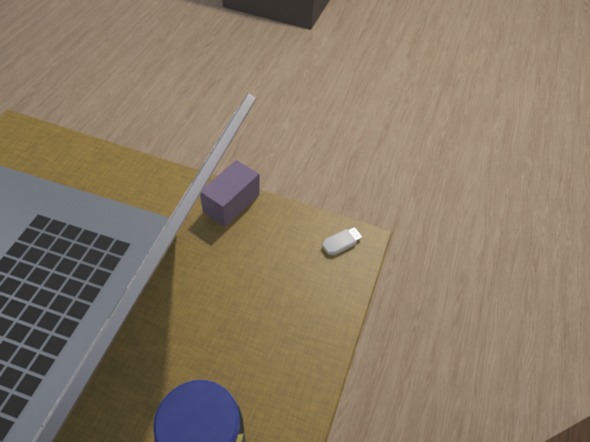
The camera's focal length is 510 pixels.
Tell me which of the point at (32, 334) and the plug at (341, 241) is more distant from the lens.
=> The plug at (341, 241).
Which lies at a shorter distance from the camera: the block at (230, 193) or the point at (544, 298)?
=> The block at (230, 193).
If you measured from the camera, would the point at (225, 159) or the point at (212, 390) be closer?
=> The point at (212, 390).
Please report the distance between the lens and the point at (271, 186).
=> ~1434 millimeters.
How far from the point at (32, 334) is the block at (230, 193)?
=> ~231 millimeters.
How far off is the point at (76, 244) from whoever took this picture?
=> ~526 millimeters.
